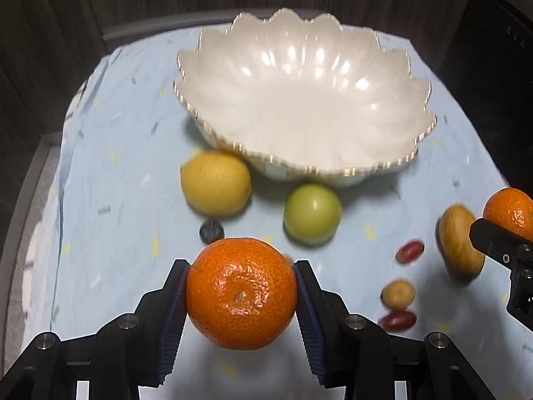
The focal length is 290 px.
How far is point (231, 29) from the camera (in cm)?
33.7
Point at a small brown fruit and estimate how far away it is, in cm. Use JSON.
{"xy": [398, 294], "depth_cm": 19.7}
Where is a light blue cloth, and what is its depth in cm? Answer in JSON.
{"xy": [113, 166], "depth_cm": 28.8}
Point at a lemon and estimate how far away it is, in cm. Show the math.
Position in the image: (215, 183)
Edges: (181, 186), (250, 181)
Apparent size = sqrt((250 - 181)^2 + (186 - 181)^2) = 69 px
Real size: about 5.7 cm
Depth = focal length * real size / apparent size = 290 * 5.7 / 69 = 24.0 cm
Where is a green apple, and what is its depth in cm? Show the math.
Position in the image: (311, 214)
Edges: (302, 245), (322, 185)
Apparent size = sqrt((322 - 302)^2 + (245 - 185)^2) = 63 px
Real size: about 5.1 cm
Depth = focal length * real size / apparent size = 290 * 5.1 / 63 = 23.5 cm
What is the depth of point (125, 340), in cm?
6.4
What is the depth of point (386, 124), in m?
0.298
